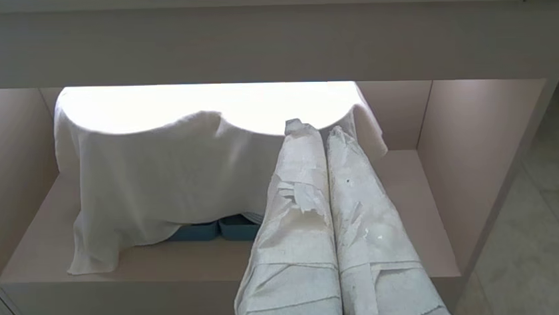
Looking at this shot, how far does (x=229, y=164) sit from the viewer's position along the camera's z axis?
68.9cm

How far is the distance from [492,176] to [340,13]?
14.01 inches

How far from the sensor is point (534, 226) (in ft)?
4.310

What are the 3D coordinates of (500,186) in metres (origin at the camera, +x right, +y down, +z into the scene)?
(0.312, 0.041, 0.599)

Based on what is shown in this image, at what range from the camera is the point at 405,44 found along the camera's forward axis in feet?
1.510

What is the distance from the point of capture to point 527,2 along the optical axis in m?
0.429

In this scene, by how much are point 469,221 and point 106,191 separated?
1.999 feet

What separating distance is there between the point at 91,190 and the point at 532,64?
0.666 meters

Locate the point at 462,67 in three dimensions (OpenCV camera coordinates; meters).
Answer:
(0.205, -0.100, 0.481)

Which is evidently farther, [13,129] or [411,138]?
[411,138]

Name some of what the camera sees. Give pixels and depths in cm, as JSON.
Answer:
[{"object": "white cloth", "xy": [171, 172], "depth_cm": 70.8}]

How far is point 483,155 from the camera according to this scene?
651 millimetres

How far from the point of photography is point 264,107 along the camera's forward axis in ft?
2.268

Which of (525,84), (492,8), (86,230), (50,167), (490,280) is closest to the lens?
(492,8)

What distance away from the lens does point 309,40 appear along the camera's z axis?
0.457 metres

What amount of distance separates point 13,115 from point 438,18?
2.500 ft

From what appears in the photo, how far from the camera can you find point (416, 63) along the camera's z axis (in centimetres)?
47.6

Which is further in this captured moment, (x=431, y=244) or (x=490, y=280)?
(x=490, y=280)
